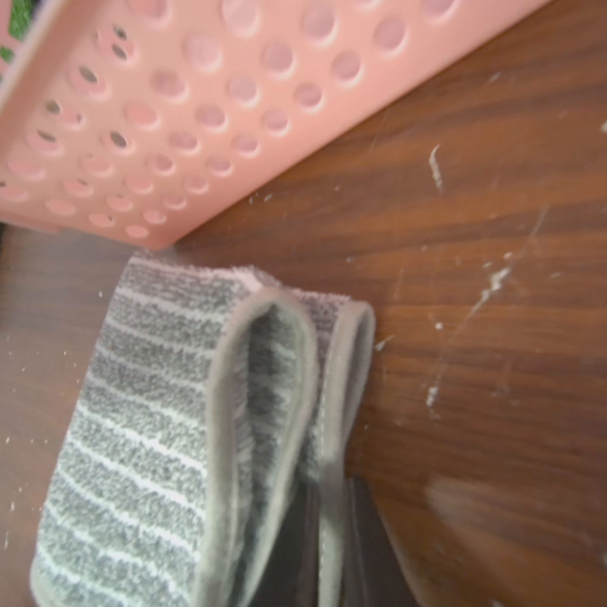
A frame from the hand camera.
[request] How far am I from the pink perforated basket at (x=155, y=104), measured at the fingertips?
A. 4.7 in
B. 3.1 in
C. 7.2 in
[reply] A
[request] Exercise: find the lateral displacement from the fingertips to the cloth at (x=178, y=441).
A. right: 1.8 in
B. left: 1.8 in
[reply] B
[request] How far does the hand need to go straight ahead to be even with the cloth?
A. 1.6 in
B. 0.7 in
C. 0.3 in
[reply] B
